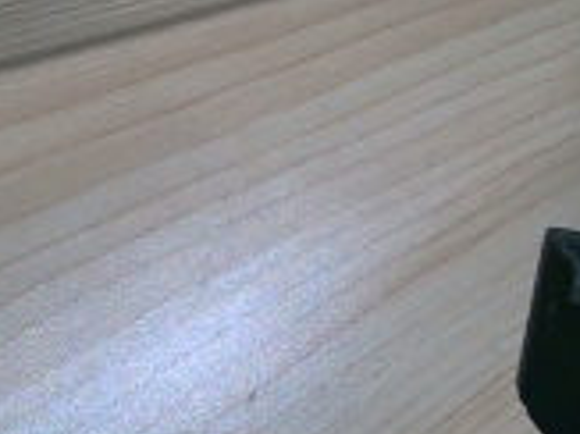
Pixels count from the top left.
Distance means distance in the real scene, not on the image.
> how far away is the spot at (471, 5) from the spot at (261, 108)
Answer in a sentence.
It comes to 9.5 cm.
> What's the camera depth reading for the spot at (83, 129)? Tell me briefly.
Somewhere near 16.7 cm.
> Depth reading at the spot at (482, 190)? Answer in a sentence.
The depth is 19.8 cm.
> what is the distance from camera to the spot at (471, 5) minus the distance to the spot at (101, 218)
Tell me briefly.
9.9 cm behind.
